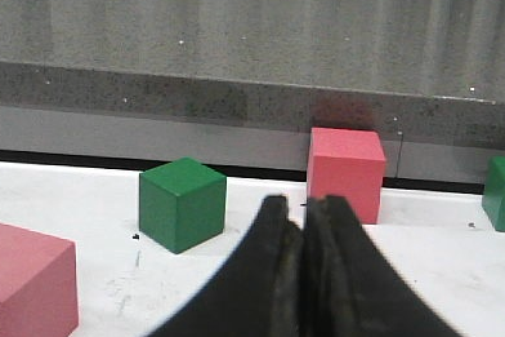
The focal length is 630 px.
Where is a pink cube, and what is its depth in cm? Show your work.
Location: (345, 173)
Edges: (306, 170), (383, 179)
Apparent span = √((383 − 306)² + (179 − 170)²) = 78 px
Actual span ≈ 6.3 cm
Distance from the camera = focal length × actual span ÷ apparent span = 630 × 6.3 ÷ 78 = 50.9 cm
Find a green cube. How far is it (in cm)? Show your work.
Location: (182, 203)
Edges: (182, 158), (182, 252)
Apparent span = 252 − 158 = 94 px
Actual span ≈ 7.4 cm
Distance from the camera = focal length × actual span ÷ apparent span = 630 × 7.4 ÷ 94 = 49.6 cm
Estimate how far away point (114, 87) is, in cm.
56.4
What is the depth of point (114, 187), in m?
0.553
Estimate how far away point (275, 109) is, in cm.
57.4
